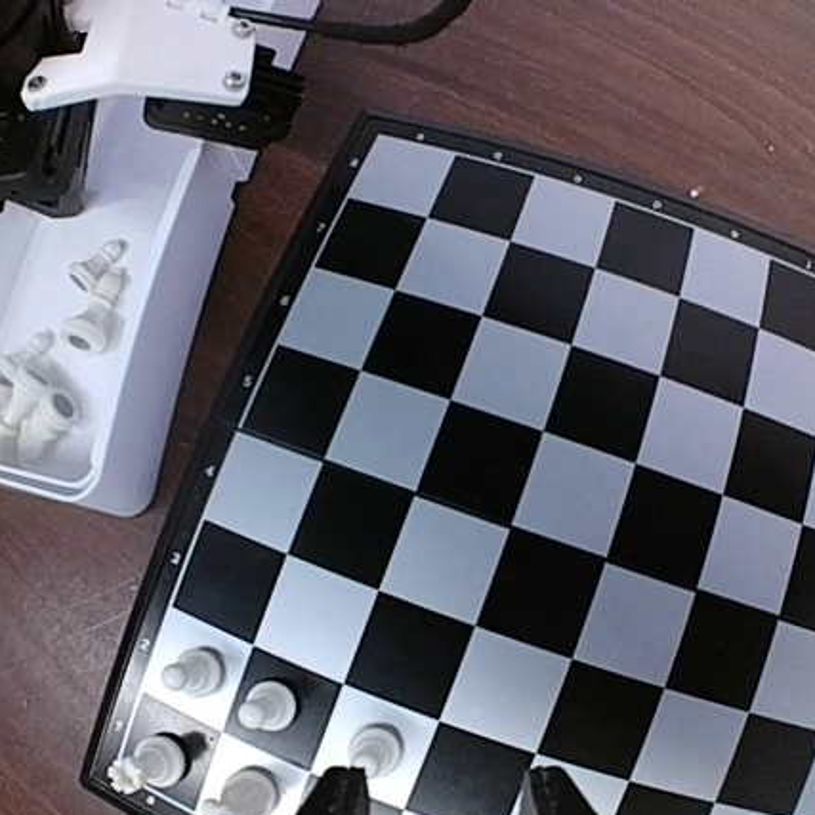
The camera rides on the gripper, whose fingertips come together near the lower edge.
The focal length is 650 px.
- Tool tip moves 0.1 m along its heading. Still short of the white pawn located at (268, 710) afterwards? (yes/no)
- No
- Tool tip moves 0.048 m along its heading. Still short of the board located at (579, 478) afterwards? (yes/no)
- Yes
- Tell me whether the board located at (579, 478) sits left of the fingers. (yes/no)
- No
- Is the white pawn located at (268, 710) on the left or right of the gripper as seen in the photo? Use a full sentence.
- The white pawn located at (268, 710) is positioned to the gripper's left.
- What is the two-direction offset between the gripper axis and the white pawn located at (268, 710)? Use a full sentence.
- The sideways and vertical offset from the gripper's axis to the white pawn located at (268, 710) is 0.052 m to the left and 0.058 m down.
